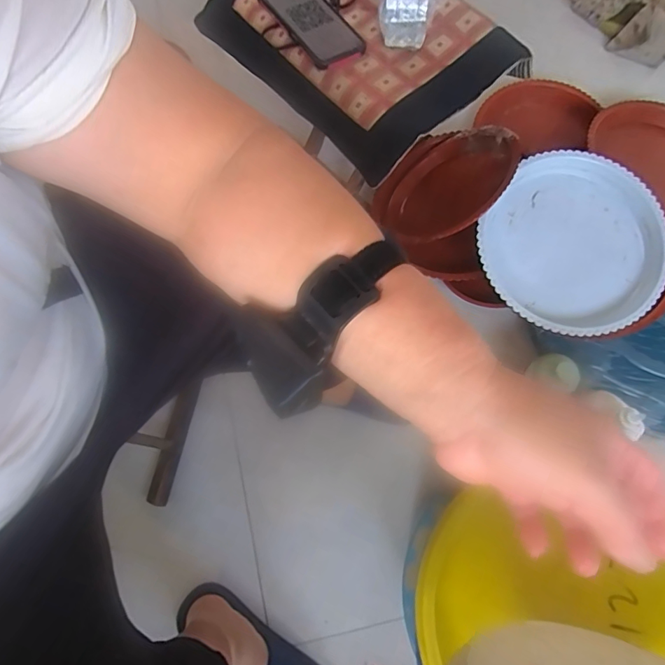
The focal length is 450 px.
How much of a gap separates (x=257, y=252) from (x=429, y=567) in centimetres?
36.0

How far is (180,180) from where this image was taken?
0.261 meters

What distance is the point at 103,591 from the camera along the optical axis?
402 millimetres

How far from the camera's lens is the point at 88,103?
0.219 meters

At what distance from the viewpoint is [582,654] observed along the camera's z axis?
36.1 centimetres

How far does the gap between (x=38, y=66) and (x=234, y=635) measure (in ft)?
2.190

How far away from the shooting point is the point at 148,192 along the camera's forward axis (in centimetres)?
26.2

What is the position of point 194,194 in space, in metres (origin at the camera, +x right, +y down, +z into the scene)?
(-0.081, -0.080, 0.266)

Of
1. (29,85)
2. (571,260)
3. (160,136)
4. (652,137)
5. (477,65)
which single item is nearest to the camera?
(29,85)

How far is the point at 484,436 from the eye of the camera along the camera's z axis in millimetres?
226

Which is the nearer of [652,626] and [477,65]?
[652,626]

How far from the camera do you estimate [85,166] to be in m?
0.246

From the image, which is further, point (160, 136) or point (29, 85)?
point (160, 136)

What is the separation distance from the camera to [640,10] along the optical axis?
2.903ft

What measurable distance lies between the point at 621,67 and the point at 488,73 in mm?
544

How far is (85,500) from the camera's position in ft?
1.388

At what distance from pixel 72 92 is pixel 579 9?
1119mm

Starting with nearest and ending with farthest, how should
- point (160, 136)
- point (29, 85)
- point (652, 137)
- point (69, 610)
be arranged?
point (29, 85)
point (160, 136)
point (69, 610)
point (652, 137)

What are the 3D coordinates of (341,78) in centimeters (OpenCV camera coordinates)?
(1.3, -32.6, 58.6)

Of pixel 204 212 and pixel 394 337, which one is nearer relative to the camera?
pixel 394 337

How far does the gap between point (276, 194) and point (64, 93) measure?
10.8cm

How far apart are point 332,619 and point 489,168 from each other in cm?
74.3

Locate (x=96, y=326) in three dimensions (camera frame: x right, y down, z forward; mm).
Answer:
(-197, -5, 379)
